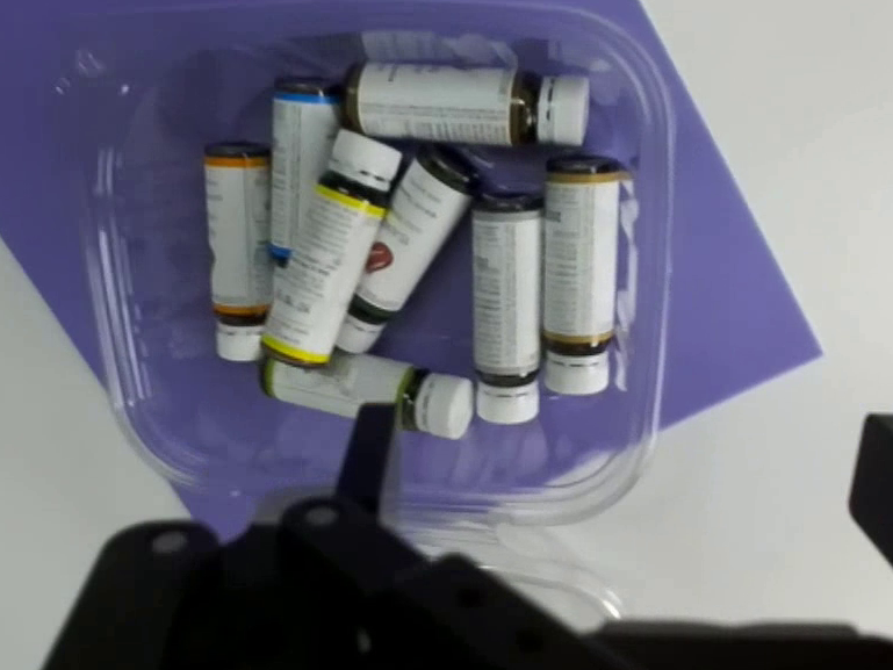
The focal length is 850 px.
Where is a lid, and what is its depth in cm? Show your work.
Position in the image: (564, 89)
Edges: (561, 144), (565, 75)
Apparent size = sqrt((565 - 561)^2 + (144 - 75)^2) = 69 px
True size ≈ 2.1 cm
Depth = focal length * true size / apparent size = 850 * 2.1 / 69 = 25.9 cm
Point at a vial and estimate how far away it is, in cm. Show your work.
Position in the image: (497, 107)
Edges: (345, 98), (587, 111)
Apparent size = sqrt((587 - 345)^2 + (111 - 98)^2) = 242 px
True size ≈ 7.9 cm
Depth = focal length * true size / apparent size = 850 * 7.9 / 242 = 27.7 cm
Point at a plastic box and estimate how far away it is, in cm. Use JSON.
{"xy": [172, 69], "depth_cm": 31.6}
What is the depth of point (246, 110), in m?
0.312
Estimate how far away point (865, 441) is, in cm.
15.9
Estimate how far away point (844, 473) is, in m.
0.309
